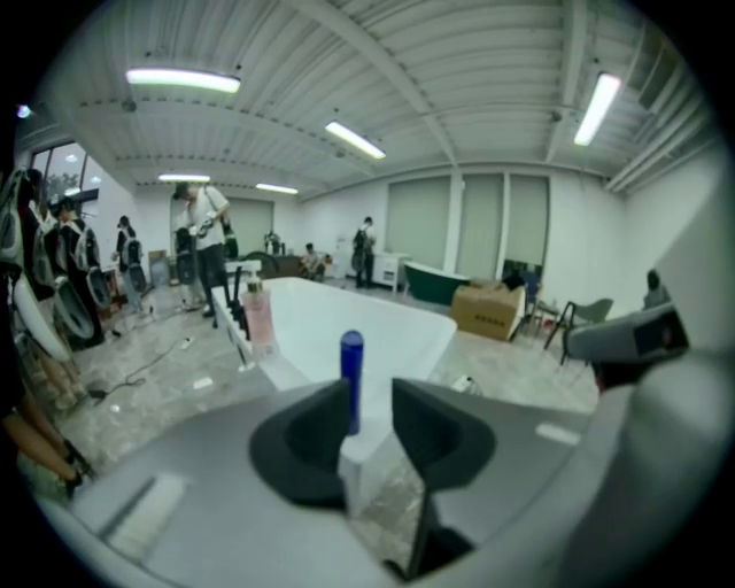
[request] Say the depth of pixel [518, 326]. (Unit: metres) Just the number.
[reply] 1.57
[request] From the camera, how far is pixel [346, 188]? (Unit: metres) Just the number.
[reply] 4.55
[request] If you measured straight from pixel [227, 193] to pixel [339, 318] with a ruler, what would you get? (Unit: metres) Just the number.
[reply] 5.61
